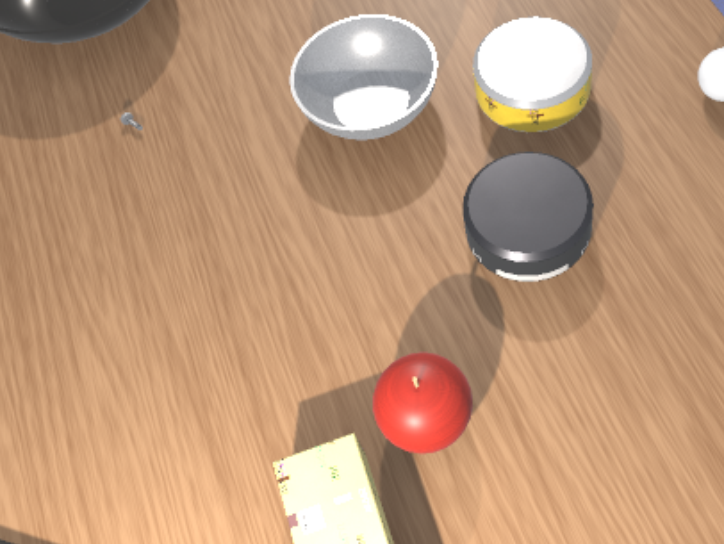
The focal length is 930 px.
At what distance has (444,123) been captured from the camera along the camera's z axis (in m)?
0.685

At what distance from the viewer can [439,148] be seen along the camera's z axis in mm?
675

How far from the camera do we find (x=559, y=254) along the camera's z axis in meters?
0.582

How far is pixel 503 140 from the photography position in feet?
2.196

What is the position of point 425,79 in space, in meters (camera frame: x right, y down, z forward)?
(0.047, -0.142, 0.686)

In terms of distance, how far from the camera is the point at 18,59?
0.792 m

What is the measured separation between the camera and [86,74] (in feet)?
2.530

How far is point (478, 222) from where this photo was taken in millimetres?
599

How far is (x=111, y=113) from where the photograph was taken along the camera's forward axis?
0.746m

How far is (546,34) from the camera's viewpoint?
664mm
